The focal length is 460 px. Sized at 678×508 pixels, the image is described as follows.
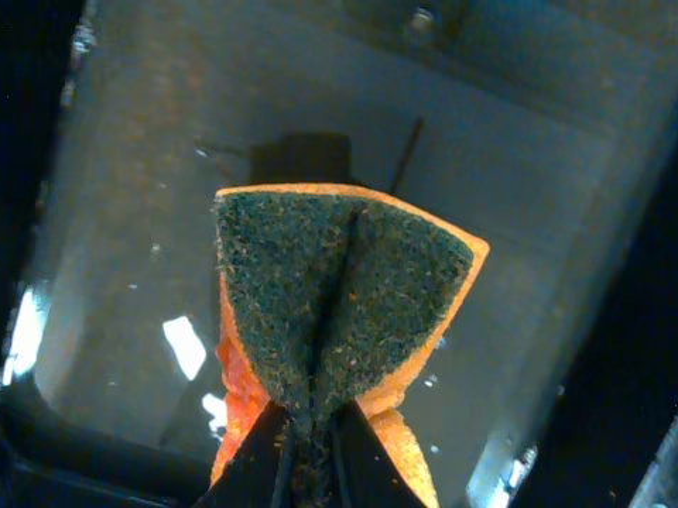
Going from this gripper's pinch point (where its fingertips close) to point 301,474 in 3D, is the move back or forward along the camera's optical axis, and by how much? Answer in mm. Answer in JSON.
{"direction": "back", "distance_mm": 17}

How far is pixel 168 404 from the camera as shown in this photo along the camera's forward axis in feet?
0.48

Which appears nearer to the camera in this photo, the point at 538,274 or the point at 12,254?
the point at 12,254

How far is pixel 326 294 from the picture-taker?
9.0 centimetres

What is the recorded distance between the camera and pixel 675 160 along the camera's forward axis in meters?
0.14

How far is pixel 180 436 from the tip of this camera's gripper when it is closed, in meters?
0.07

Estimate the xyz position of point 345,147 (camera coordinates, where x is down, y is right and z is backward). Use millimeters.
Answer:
(-31, 2, -136)

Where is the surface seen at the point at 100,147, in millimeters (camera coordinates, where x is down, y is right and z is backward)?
(-31, -70, -129)

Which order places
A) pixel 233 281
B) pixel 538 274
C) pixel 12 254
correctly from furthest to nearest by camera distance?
pixel 538 274 > pixel 12 254 > pixel 233 281

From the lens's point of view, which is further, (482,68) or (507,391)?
(507,391)

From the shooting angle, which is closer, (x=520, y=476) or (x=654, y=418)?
(x=654, y=418)

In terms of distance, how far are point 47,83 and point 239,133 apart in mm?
52

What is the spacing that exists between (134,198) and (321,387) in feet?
0.29

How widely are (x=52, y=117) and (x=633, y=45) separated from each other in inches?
6.60

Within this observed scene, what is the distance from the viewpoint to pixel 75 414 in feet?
0.47

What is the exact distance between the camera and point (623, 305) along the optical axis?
14.4 cm

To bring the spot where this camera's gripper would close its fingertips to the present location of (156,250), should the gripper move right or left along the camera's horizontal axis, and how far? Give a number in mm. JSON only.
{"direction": "left", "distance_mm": 49}

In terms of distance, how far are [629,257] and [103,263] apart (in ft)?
0.53

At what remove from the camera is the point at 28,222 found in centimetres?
12.7

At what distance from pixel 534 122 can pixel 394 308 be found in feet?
0.28

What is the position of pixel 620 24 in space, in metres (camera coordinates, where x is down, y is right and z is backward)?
(-0.066, 0.081, -0.136)

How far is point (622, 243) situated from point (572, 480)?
0.245ft

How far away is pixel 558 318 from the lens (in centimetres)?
15.2

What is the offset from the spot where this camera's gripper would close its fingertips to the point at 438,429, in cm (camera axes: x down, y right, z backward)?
(2.5, 4.0, -6.1)

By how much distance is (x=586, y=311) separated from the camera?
152 mm

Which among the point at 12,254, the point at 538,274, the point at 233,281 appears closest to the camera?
the point at 233,281

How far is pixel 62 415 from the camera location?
0.14 m
